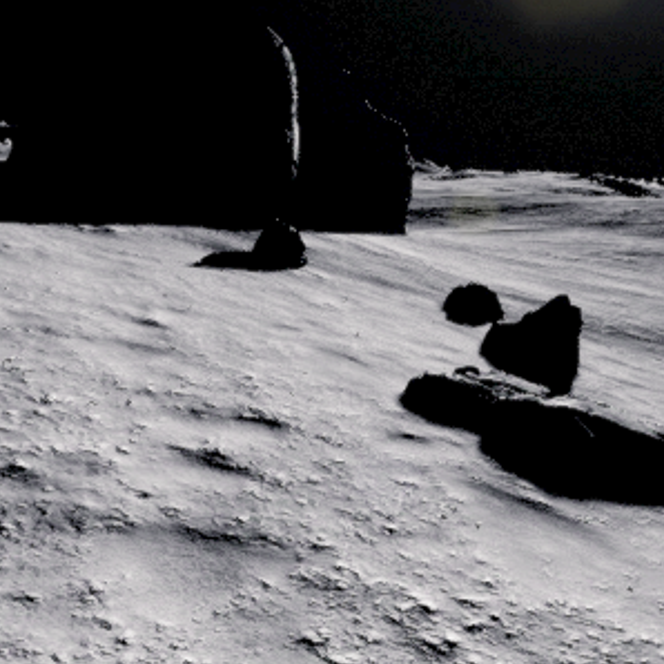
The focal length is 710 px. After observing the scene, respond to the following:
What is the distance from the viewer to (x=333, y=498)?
16.7 feet

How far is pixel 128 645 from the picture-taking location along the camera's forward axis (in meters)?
3.26

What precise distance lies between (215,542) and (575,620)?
2.13 metres

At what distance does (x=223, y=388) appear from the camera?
7.09 metres

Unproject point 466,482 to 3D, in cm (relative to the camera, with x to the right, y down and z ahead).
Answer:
(114, 125, 579)

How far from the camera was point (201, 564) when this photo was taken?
156 inches

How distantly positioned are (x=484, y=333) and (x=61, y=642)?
11861mm

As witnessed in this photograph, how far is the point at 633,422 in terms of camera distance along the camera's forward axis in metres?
7.37

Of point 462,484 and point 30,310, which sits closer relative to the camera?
point 462,484

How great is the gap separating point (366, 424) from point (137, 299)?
4.73m

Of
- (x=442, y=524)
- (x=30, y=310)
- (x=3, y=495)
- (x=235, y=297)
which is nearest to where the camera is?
(x=3, y=495)

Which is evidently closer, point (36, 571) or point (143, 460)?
point (36, 571)

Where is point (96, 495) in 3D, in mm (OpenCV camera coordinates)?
(-1371, 988, 4559)

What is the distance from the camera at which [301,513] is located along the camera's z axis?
476 cm

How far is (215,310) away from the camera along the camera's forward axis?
10516 millimetres

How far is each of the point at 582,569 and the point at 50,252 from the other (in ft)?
33.7

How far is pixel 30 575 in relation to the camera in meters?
3.66

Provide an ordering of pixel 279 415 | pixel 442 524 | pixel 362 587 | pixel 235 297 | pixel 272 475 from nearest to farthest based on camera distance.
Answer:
1. pixel 362 587
2. pixel 442 524
3. pixel 272 475
4. pixel 279 415
5. pixel 235 297

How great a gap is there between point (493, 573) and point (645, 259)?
134 ft

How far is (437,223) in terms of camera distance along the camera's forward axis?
249 feet

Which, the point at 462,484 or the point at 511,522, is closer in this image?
the point at 511,522

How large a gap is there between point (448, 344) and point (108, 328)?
5.71m

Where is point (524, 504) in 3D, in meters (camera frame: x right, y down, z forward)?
(1.56, 1.39, 5.55)
